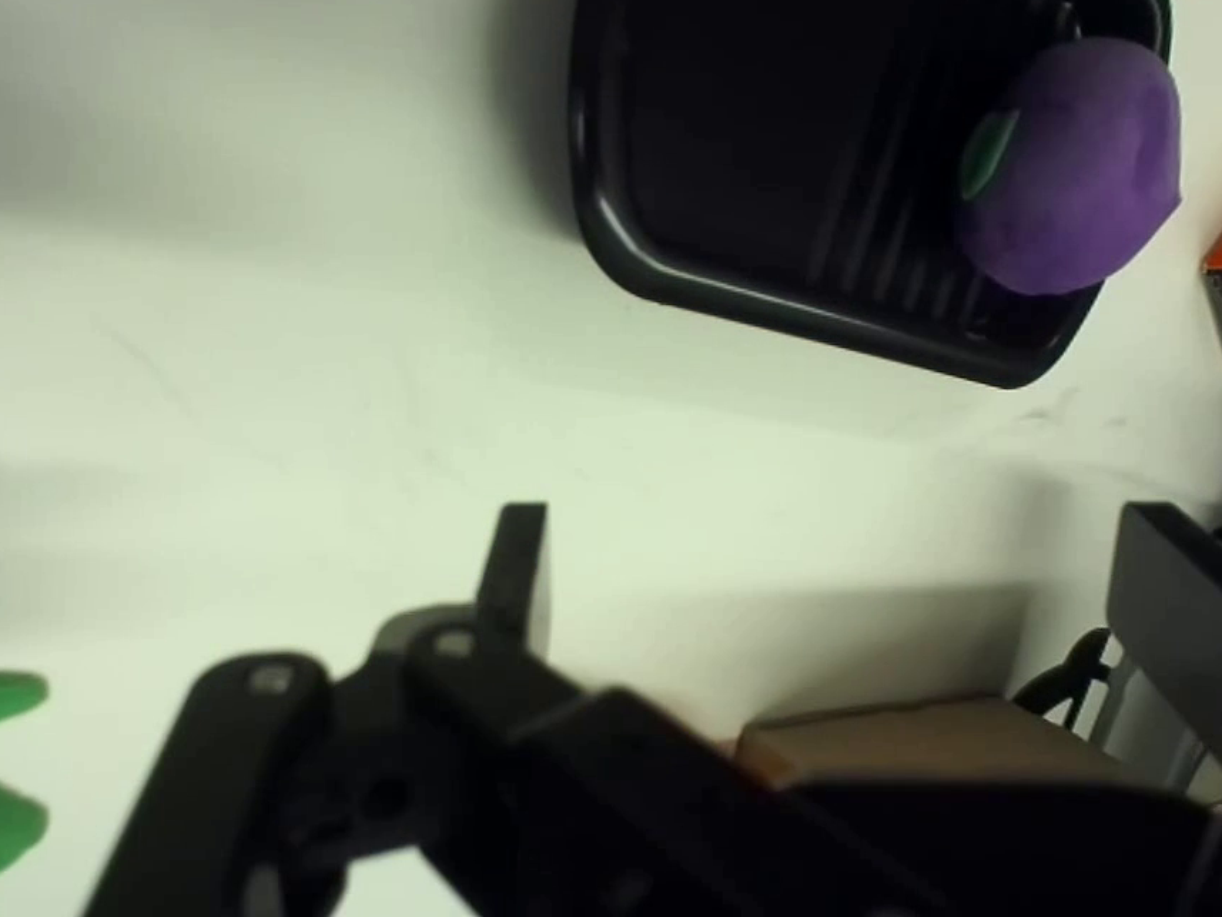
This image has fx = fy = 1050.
Prompt: In terms of the image's left and right, which way does the black ridged tray at (736, 275) go to reach the purple toy eggplant?
[1] right [2] left
Response: 1

Prompt: Does the width of the purple toy eggplant exceed 2.8 centimeters?
[1] Yes [2] No
Response: 1

